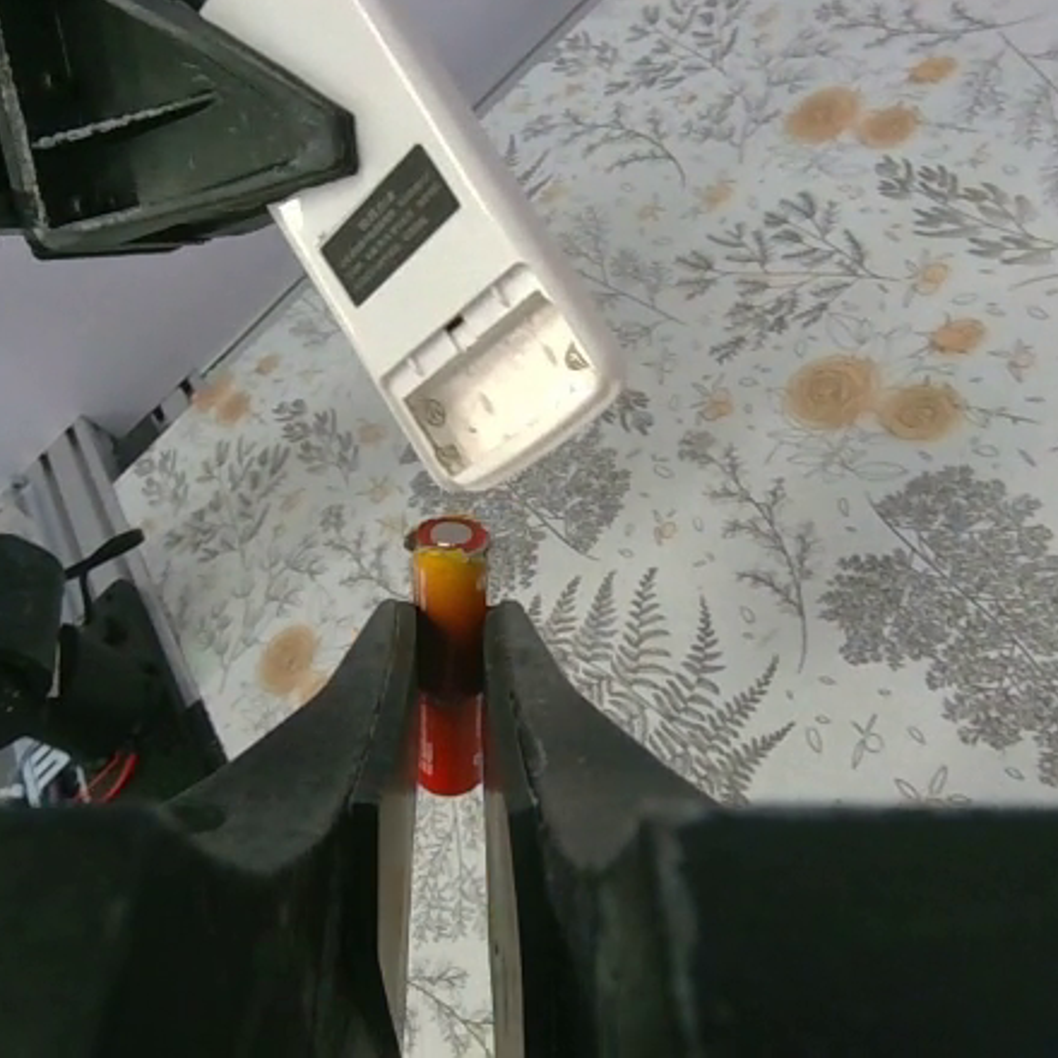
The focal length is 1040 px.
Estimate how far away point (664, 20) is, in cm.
66.8
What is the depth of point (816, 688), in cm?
39.3
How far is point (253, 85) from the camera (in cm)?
22.8
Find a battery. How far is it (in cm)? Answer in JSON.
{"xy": [450, 539], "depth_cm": 13.9}
